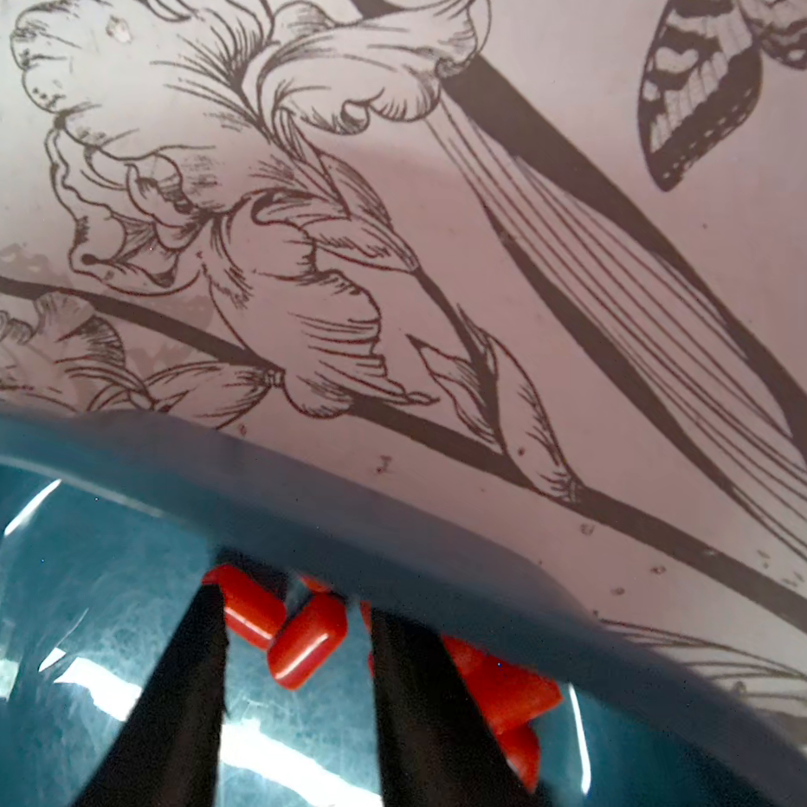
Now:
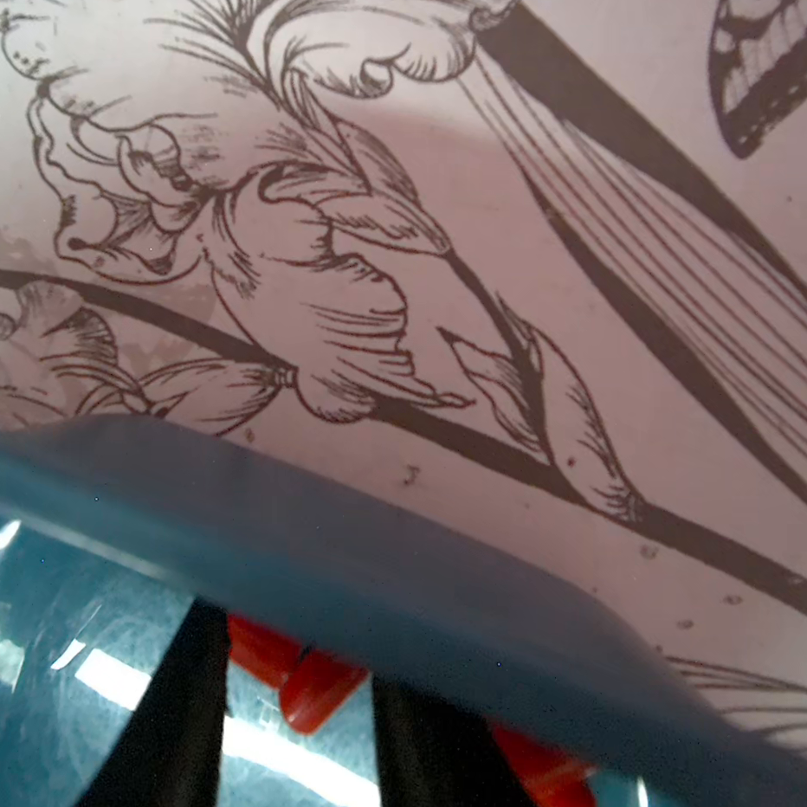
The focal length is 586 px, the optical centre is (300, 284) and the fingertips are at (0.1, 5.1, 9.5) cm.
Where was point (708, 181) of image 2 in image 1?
[638, 210]
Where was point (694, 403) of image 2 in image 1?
[626, 400]
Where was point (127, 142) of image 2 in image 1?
[135, 169]
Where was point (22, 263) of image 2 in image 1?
[40, 276]
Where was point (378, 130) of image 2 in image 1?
[356, 162]
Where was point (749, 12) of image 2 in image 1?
[672, 67]
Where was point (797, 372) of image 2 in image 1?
[712, 375]
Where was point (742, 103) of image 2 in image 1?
[666, 144]
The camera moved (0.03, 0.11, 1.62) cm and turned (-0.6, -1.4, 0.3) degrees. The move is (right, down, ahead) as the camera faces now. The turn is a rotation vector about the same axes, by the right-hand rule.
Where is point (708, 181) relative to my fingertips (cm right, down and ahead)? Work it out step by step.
In image 1: (638, 210)
Lens distortion: small
Corrected for the turn = (638, 210) rotated by (0.6, 1.4, -0.3) degrees = (657, 201)
Disparity in x = 657 - 708 = -51 px
Pixels from centre = 657 - 300 = 357 px
Depth = (focal length × move right - pixels from centre × move ahead) / disparity = (586 × 0.03 - 357 × 1.62) / (-51) = (17.58 - 578.34) / (-51) = -560.76 / (-51) = 11.0 cm
Right of the camera = (x - centre x) × depth / focal length = (708 - 300) × 11.0 / 586 = 7.7 cm
Down from the camera = (y - centre y) × depth / focal length = (181 - 284) × 11.0 / 586 = -1.9 cm
Offset = (right, down, depth) - fingertips = (7.7, -1.9, 11.0) - (0.1, 5.1, 9.5) = (7.6, -7.0, 1.5) cm
Would closing now pinch that exact spot? no
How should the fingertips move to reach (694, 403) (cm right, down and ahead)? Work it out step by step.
In image 1: (626, 400)
Lens distortion: small
Corrected for the turn = (626, 400) rotated by (0.6, 1.4, -0.3) degrees = (645, 393)
Disparity in x = 645 - 694 = -49 px
Pixels from centre = 645 - 300 = 345 px
Depth = (focal length × move right - pixels from centre × move ahead) / disparity = (586 × 0.03 - 345 × 1.62) / (-49) = (17.58 - 558.9) / (-49) = -541.32 / (-49) = 11.0 cm
Right of the camera = (x - centre x) × depth / focal length = (694 - 300) × 11.0 / 586 = 7.4 cm
Down from the camera = (y - centre y) × depth / focal length = (403 - 284) × 11.0 / 586 = 2.2 cm
Offset = (right, down, depth) - fingertips = (7.4, 2.2, 11.0) - (0.1, 5.1, 9.5) = (7.3, -2.9, 1.5) cm
Would closing now pinch that exact spot? no
